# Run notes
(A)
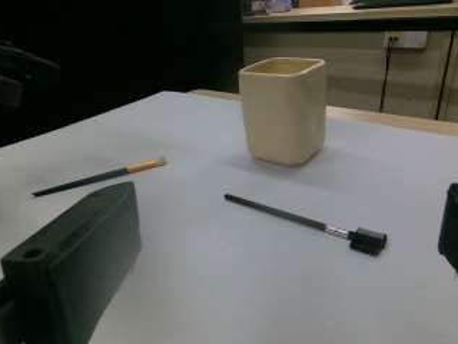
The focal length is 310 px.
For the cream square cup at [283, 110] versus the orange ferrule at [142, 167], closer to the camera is the cream square cup.
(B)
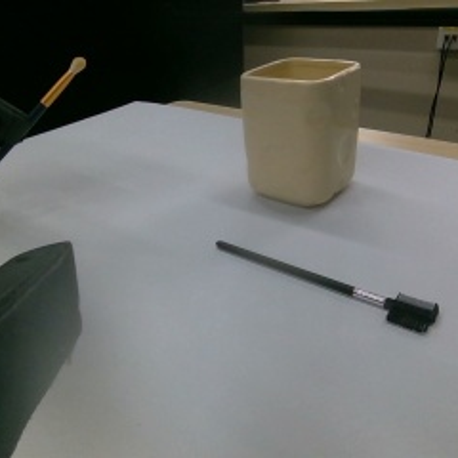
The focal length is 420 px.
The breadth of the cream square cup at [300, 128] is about 0.10 m.
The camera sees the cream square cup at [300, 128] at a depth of 0.32 m.
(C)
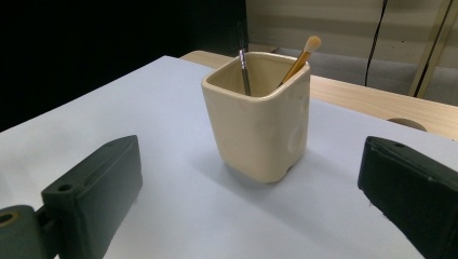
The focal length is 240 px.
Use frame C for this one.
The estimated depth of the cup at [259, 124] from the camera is 0.19 m.
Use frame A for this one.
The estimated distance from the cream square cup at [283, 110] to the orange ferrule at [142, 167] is 0.20 m.
